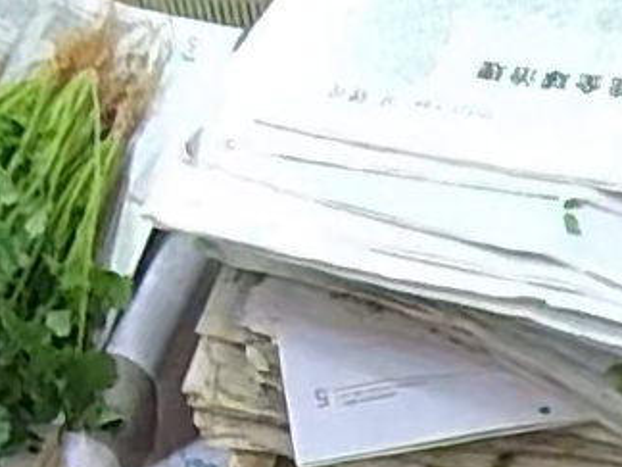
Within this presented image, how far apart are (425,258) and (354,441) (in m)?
0.108

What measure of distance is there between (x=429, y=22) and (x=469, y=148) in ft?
0.283

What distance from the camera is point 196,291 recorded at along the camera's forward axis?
2.198ft

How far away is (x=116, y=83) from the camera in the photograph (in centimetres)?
75.2

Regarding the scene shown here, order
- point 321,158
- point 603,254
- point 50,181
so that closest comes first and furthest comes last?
1. point 603,254
2. point 321,158
3. point 50,181

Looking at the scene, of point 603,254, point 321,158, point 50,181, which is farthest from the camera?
point 50,181

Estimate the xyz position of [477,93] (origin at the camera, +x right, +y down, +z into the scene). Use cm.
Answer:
(8.5, -7.2, 56.0)

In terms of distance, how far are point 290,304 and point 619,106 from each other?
0.197m

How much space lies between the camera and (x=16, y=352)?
0.573 metres

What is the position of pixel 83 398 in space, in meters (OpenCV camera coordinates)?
(-0.128, 0.093, 0.605)

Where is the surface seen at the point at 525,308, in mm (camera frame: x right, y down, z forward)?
(94, 33, 476)

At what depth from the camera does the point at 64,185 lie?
66.3cm

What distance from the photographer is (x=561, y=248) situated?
1.602 feet

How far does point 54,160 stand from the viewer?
0.666 meters

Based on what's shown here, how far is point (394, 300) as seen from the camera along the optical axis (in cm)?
56.6

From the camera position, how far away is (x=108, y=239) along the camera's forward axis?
68.0cm

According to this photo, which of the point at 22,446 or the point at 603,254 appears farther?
the point at 22,446

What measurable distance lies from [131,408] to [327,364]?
130mm

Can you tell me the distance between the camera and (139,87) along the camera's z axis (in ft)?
2.481

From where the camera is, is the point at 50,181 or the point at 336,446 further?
the point at 50,181

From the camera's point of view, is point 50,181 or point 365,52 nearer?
point 365,52

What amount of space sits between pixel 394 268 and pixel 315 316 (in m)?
0.094

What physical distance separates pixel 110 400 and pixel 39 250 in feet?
0.311
